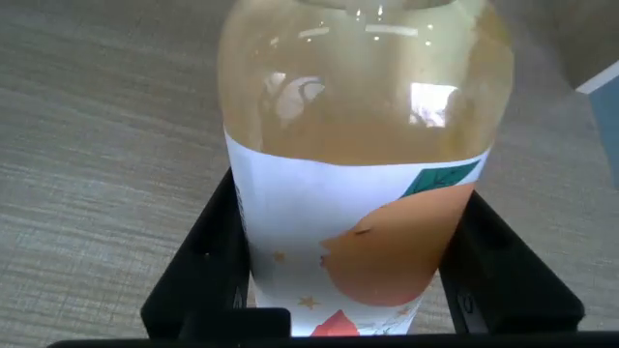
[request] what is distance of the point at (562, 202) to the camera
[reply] 245 millimeters, roughly.
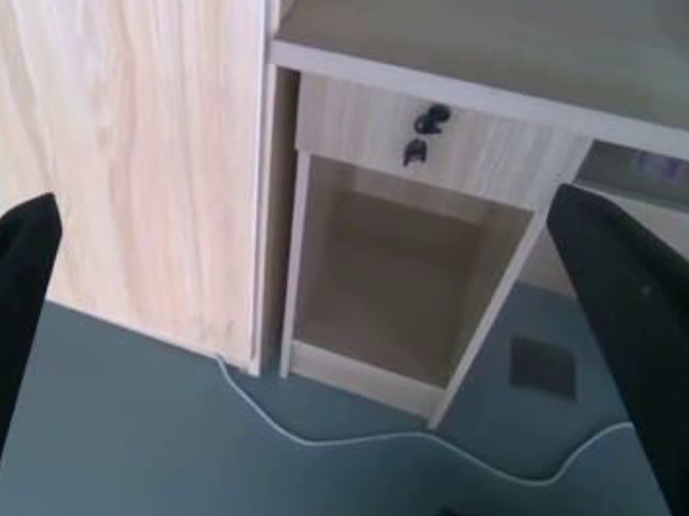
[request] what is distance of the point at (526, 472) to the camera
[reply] 1041 millimeters, roughly.
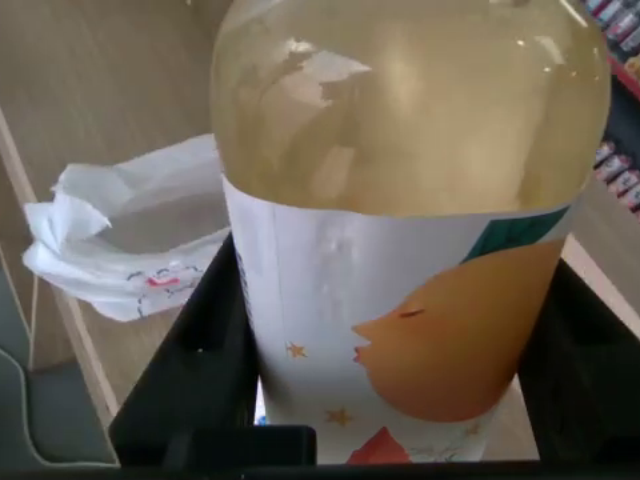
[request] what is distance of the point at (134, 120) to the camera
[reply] 520 millimeters, roughly.
